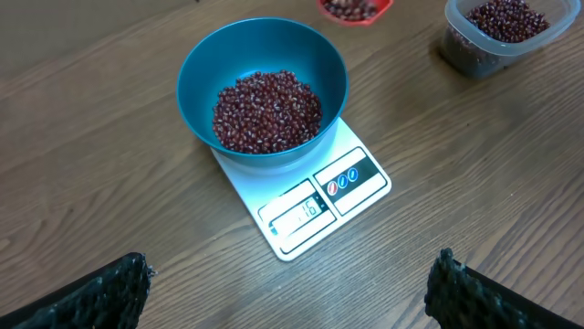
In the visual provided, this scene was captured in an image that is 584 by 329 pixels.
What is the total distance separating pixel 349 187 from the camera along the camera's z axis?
0.333 metres

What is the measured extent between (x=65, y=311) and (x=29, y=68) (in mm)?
535

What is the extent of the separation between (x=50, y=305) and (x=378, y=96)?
403mm

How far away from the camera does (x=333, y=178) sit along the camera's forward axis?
13.20 inches

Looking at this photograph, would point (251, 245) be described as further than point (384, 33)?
No

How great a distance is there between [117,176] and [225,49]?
203mm

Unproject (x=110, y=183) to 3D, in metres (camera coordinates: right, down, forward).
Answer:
(-0.222, 0.022, 0.358)

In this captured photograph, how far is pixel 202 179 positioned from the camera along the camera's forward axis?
0.359m

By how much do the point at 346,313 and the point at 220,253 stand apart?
0.145 meters

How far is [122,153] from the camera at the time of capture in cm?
37.5

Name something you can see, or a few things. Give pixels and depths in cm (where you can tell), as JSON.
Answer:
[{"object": "blue bowl", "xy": [202, 83], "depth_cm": 32.4}, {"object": "clear tub", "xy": [456, 49]}]

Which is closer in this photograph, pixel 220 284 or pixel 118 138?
pixel 220 284

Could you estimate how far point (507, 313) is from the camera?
0.065 m

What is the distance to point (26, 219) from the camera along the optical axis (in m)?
0.340

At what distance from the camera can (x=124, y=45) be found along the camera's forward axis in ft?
1.489

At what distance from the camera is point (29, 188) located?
0.357m

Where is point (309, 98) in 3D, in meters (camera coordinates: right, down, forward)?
(0.020, -0.078, 0.348)

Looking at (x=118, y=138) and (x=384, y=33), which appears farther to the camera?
(x=384, y=33)
